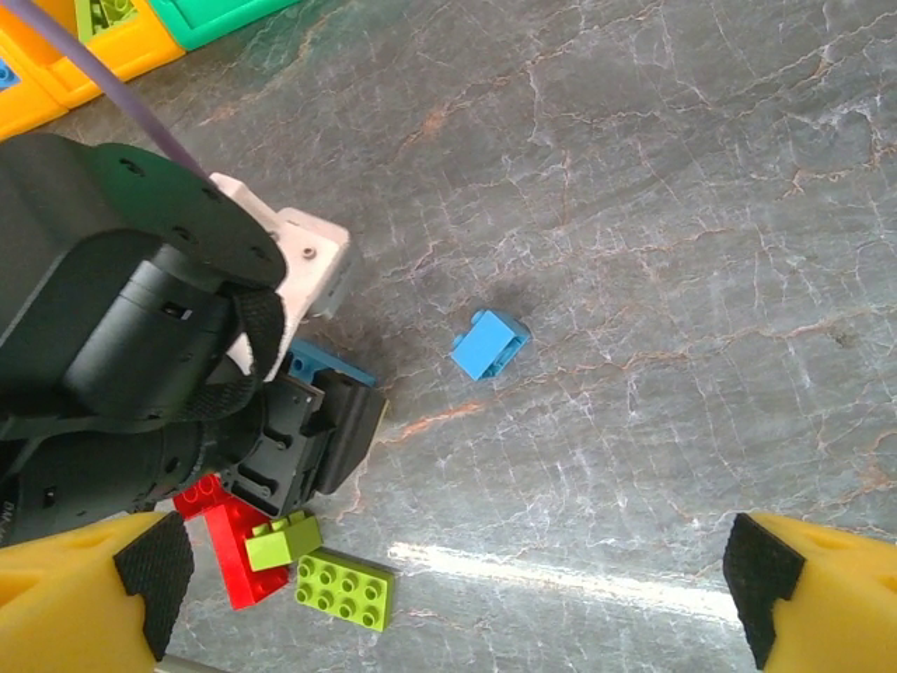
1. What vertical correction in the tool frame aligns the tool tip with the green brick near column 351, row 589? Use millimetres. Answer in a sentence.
For the arm to point straight at the green brick near column 351, row 589, its up/down shift in the tool frame is 209mm down.
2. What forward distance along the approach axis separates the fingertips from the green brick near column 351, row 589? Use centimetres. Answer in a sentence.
Along the tool axis, the green brick near column 351, row 589 sits beyond the tool tip by 15.7cm.
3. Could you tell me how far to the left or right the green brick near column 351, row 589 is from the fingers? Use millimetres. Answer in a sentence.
The sideways correction needed to align the end effector with the green brick near column 351, row 589 is 62mm left.
